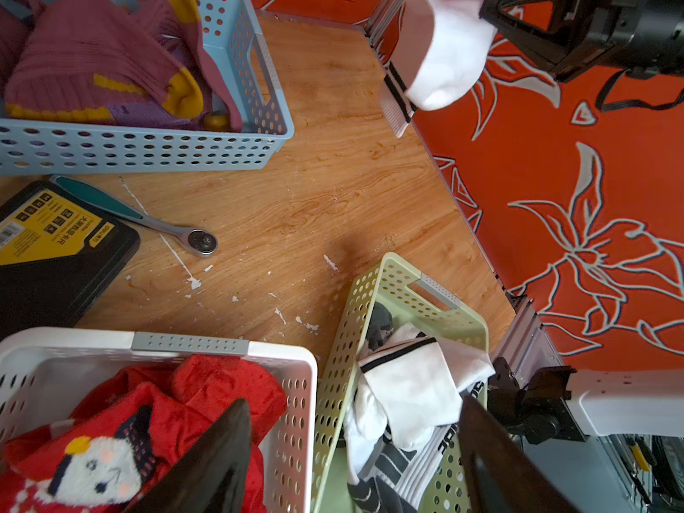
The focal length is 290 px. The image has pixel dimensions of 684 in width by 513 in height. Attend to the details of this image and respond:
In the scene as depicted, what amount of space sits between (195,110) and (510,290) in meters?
0.750

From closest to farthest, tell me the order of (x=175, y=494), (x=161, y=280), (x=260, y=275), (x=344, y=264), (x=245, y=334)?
(x=175, y=494) → (x=161, y=280) → (x=245, y=334) → (x=260, y=275) → (x=344, y=264)

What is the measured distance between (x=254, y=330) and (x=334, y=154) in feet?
0.973

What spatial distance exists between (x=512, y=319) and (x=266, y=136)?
1.984 ft

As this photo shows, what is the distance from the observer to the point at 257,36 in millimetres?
361

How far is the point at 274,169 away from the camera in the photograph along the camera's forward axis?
41.2cm

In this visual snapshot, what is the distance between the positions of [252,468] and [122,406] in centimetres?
10.5

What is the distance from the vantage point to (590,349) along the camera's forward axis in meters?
0.636

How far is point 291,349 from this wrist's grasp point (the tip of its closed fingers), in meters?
0.174

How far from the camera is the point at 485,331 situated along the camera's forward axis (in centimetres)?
42.1

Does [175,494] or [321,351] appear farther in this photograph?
[321,351]

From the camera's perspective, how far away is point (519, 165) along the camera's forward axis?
0.604 m

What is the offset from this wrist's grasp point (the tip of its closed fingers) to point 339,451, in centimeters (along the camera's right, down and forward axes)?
(-0.6, 15.8, 23.3)

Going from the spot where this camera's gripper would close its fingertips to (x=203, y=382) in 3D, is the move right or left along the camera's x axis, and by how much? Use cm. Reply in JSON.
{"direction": "left", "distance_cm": 11.5}

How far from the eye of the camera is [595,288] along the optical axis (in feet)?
1.921

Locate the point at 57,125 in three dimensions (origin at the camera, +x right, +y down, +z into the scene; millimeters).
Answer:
(-216, -93, 224)

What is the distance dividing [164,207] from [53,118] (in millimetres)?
106

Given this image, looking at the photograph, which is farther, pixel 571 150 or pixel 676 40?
pixel 571 150

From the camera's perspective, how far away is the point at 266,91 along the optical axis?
40.7cm

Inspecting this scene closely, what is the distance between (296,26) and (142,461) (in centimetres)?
63.5

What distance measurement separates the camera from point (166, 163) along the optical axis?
316mm

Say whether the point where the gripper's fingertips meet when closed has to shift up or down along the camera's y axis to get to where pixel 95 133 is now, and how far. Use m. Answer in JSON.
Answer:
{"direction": "up", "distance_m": 0.143}

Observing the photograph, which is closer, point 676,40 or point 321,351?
point 676,40

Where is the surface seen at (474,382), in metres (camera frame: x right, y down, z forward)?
(0.163, 0.144, 0.350)

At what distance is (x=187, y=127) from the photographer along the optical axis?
1.140 feet

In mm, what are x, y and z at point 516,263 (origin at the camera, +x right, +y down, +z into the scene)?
(424, 14, 683)

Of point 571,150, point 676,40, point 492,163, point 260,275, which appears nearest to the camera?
point 676,40
